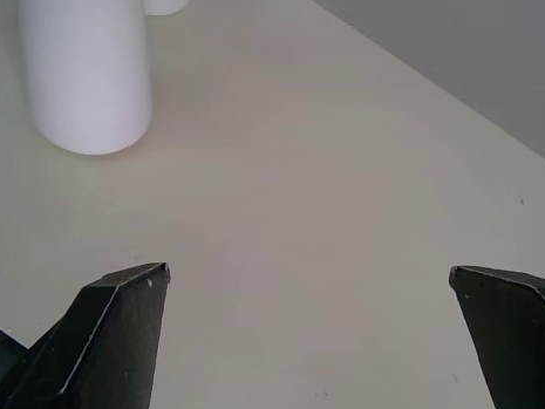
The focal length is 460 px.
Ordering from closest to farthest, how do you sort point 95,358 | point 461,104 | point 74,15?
point 95,358 → point 74,15 → point 461,104

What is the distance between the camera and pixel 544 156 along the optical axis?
19.63 inches

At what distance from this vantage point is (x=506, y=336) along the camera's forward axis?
81mm

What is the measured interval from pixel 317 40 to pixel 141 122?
0.22 metres

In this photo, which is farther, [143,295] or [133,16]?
[133,16]

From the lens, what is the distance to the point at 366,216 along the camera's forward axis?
1.245 feet

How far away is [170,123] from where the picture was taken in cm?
36.5

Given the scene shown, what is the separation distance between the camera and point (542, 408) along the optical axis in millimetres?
72

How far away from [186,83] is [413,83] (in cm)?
23.8

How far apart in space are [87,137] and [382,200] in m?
0.24

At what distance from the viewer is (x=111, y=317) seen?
7.0cm

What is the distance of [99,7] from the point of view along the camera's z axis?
24.4 cm

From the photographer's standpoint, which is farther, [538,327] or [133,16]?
[133,16]

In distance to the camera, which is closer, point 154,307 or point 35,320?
point 154,307

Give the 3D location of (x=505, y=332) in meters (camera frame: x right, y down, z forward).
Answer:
(0.042, 0.023, 0.082)

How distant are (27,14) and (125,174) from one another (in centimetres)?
11.8

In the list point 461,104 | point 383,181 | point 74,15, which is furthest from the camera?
point 461,104

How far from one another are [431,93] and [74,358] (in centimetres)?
48.9

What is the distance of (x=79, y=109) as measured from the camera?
0.29 metres

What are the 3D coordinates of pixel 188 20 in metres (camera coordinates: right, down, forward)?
(-0.076, -0.166, 0.428)

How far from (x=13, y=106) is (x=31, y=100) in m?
0.04

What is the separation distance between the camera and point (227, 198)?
34.9 centimetres

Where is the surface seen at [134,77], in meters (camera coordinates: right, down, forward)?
(-0.089, -0.081, 0.301)
